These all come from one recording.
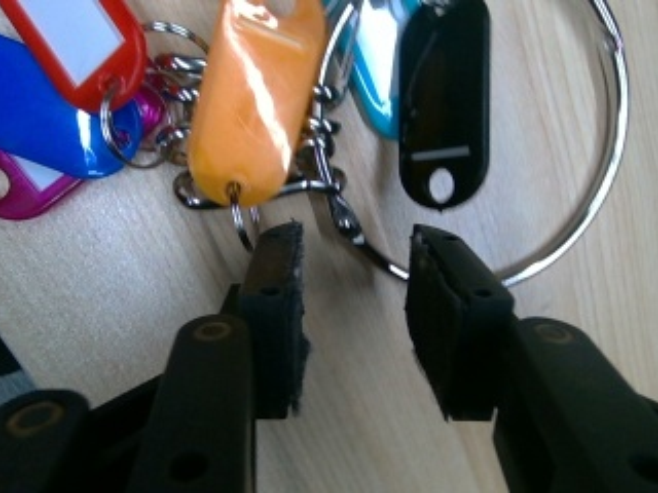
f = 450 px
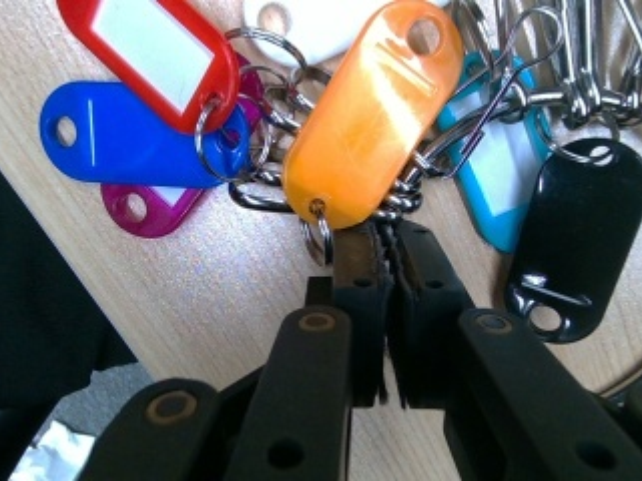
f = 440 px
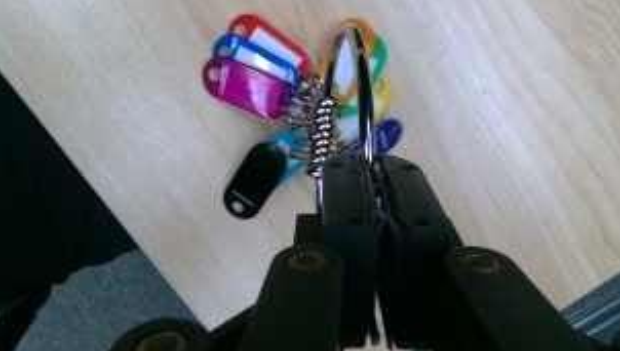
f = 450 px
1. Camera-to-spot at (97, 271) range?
34.2in
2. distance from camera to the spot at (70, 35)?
8.7in
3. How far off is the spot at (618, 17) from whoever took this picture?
9.6in
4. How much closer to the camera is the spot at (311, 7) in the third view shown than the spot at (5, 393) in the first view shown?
18.0in
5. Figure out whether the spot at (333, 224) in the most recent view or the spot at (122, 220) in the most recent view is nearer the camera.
The spot at (333, 224) in the most recent view
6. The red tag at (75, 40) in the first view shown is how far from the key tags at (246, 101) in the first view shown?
1.4in
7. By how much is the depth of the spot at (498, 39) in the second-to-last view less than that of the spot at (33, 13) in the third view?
4.9in
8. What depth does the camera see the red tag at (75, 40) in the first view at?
3.5in
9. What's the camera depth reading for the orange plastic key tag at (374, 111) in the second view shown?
3.6in
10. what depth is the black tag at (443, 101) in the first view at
4.0in
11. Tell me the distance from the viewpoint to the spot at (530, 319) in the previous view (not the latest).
4.3in
